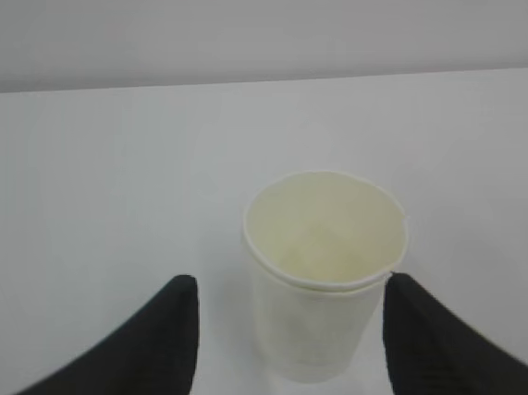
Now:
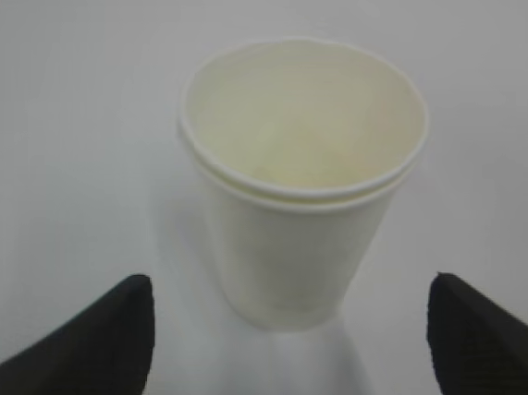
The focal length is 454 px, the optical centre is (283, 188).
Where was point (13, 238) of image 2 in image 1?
[103, 297]
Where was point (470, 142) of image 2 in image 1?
[461, 232]
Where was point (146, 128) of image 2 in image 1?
[200, 210]
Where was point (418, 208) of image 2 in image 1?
hidden
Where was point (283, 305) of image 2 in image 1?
[304, 360]
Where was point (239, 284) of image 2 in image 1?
[272, 343]
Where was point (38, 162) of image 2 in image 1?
[119, 237]
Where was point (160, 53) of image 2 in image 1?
[211, 145]
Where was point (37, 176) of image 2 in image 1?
[119, 248]
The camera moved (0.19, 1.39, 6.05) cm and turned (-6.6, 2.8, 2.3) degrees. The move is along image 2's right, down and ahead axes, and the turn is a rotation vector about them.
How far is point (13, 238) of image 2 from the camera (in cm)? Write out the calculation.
In image 1: (103, 297)
Lens distortion: small
Without the rotation = (103, 297) rotated by (6.6, -2.8, -2.3) degrees = (85, 252)
Parallax in x = 85 − 13 = 72 px
Pixels from centre = 85 − 283 = -198 px
Depth = (focal length × move right − pixels from centre × move ahead) ÷ parallax = (454 × 0.19 − (-198) × 6.05) ÷ 72 = (86.26 − (-1197.9)) ÷ 72 = 1284.16 ÷ 72 = 17.8 cm
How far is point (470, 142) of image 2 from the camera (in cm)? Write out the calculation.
In image 1: (461, 232)
Lens distortion: small
Without the rotation = (461, 232) rotated by (6.6, -2.8, -2.3) degrees = (436, 173)
Parallax in x = 436 − 470 = -34 px
Pixels from centre = 436 − 283 = 153 px
Depth = (focal length × move right − pixels from centre × move ahead) ÷ parallax = (454 × 0.19 − 153 × 6.05) ÷ (-34) = (86.26 − 925.65) ÷ (-34) = -839.39 ÷ (-34) = 24.7 cm
